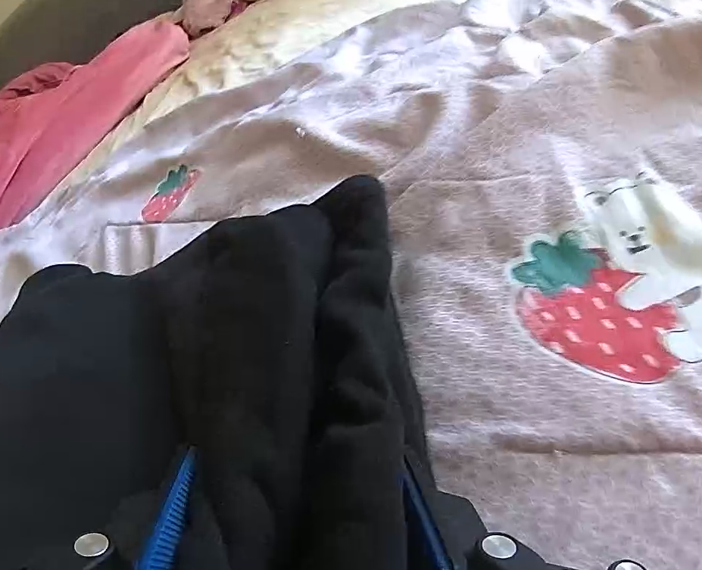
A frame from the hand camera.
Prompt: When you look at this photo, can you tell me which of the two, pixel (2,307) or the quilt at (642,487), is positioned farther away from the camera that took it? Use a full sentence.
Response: Of the pair pixel (2,307) and the quilt at (642,487), the one farther out is pixel (2,307).

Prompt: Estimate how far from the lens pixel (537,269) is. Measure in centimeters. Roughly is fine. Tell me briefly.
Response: Judging by eye, pixel (537,269) is 16cm from the camera.

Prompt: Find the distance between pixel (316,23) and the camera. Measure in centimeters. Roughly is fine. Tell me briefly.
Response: Pixel (316,23) lies at roughly 64cm from the camera.

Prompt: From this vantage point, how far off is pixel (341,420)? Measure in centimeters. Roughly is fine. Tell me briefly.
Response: The range from the camera to pixel (341,420) is 11cm.

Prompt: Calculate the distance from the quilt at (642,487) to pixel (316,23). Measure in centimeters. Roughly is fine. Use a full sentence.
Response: Measured point to point, the quilt at (642,487) and pixel (316,23) are 72cm apart.

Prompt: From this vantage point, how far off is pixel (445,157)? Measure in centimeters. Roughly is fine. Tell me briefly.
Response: The picture puts pixel (445,157) at a depth of 21cm.

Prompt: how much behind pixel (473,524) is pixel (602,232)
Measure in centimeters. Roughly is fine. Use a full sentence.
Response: Compared with pixel (473,524), pixel (602,232) is farther from the lens by 7cm.

